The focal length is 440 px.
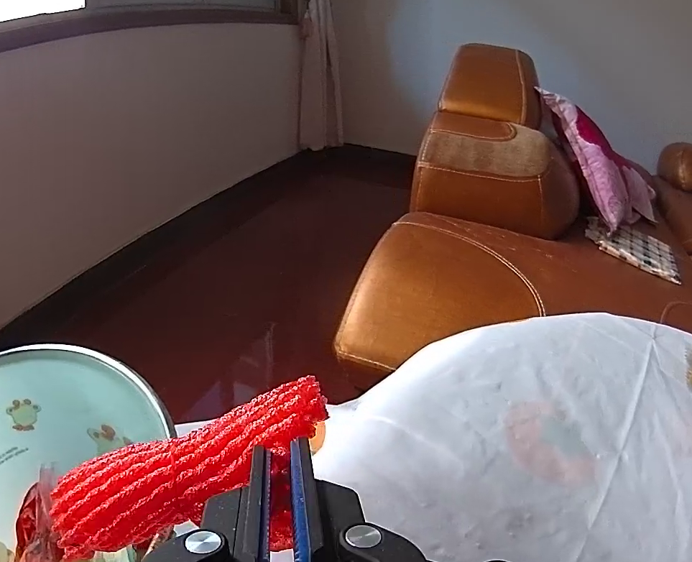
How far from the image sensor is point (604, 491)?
19.3 centimetres

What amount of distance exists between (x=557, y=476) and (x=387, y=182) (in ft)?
7.915

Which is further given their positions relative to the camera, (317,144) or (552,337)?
(317,144)

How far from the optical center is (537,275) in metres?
0.858

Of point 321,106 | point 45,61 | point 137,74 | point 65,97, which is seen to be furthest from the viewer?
point 321,106

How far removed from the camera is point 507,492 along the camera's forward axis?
0.188m

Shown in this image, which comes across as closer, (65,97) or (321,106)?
(65,97)

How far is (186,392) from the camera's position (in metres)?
1.056

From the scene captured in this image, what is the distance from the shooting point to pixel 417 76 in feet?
7.665

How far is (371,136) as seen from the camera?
2.587 meters

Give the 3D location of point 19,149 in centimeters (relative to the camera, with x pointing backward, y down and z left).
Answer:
(-92.3, -39.4, 84.7)

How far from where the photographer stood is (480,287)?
81.5 cm

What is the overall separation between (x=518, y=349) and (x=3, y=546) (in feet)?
1.464

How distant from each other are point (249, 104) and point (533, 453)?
2.004 metres

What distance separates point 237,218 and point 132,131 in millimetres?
728

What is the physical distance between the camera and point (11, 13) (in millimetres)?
794

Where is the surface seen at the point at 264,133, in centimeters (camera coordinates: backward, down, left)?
(-210.4, -74.3, 38.3)

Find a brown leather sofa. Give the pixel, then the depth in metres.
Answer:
(481,261), 0.874 metres
